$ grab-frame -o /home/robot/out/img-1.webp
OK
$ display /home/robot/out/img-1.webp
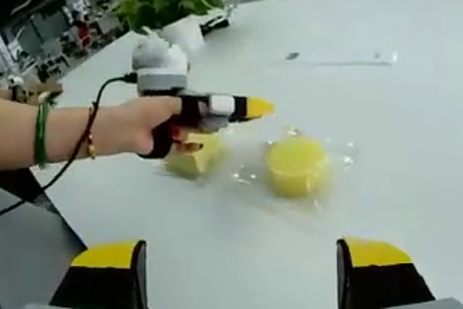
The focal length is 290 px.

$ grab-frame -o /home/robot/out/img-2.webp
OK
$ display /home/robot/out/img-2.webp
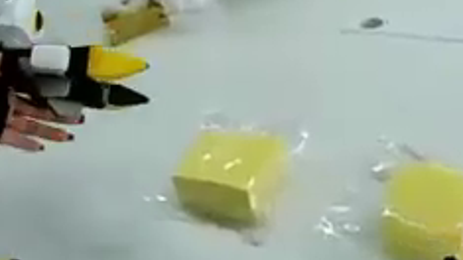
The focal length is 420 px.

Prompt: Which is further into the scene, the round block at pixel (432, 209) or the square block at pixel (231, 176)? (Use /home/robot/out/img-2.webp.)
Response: Between the round block at pixel (432, 209) and the square block at pixel (231, 176), the more distant from the lens is the square block.

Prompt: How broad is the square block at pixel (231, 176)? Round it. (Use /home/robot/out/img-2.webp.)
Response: The breadth of the square block at pixel (231, 176) is about 0.09 metres.

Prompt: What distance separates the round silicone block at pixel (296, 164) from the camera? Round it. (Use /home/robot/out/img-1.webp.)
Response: Relative to the camera, the round silicone block at pixel (296, 164) sits at a depth of 0.36 metres.

